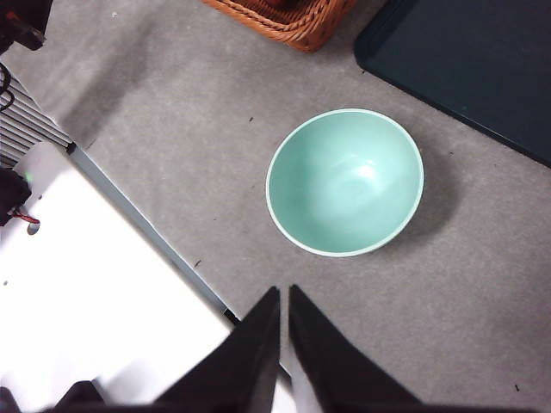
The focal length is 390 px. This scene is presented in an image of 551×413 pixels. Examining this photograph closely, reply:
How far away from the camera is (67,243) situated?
0.433 metres

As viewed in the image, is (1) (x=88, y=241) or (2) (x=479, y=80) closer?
(2) (x=479, y=80)

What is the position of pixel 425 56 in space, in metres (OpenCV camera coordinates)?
(0.132, -0.138, 0.360)

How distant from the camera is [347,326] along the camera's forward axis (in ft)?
1.019

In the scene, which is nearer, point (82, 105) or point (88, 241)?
point (88, 241)

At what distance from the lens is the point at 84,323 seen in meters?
0.391

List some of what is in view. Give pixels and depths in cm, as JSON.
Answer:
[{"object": "empty teal bowl", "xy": [346, 181], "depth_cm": 34.4}]

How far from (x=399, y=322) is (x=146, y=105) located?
36.5cm

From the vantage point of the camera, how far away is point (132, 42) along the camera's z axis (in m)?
0.508

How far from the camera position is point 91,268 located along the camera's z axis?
1.348 ft

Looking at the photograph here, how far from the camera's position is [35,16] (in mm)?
377

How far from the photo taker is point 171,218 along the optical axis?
0.398 m

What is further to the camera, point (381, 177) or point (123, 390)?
point (123, 390)

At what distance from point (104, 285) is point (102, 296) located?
0.037 ft

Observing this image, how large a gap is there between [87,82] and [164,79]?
124 mm

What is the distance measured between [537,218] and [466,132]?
88mm

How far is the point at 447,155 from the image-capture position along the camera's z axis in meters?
0.329

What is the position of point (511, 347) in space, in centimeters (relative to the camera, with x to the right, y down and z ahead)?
(16.0, 9.9, 27.1)
